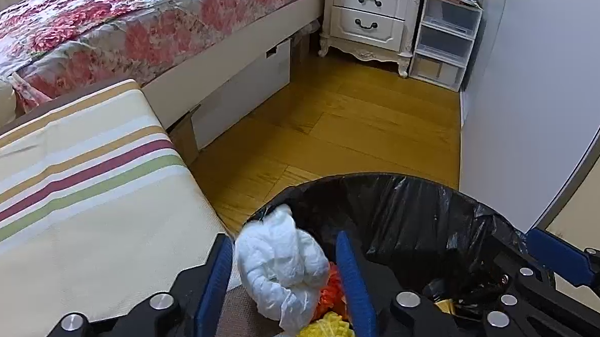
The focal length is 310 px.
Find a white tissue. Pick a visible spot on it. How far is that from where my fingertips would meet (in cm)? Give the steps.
Where the fingertips would meet: at (283, 245), depth ≈ 13.1 cm
White tissue: at (283, 266), depth ≈ 11.0 cm
Forward = object depth - fingertip depth = 11.0 - 13.1 = -2.1 cm
Right of the fingertips ≈ 0.0 cm
Down from the fingertips ≈ 0.3 cm
Total distance = √(forward² + right² + down²) = √((-2.1)² + 0.0² + 0.3²) = 2.1 cm
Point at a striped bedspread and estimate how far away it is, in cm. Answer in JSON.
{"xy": [83, 212], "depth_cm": 16.2}
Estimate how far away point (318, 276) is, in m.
0.11
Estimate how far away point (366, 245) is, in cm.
28.6
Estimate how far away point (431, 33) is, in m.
1.43
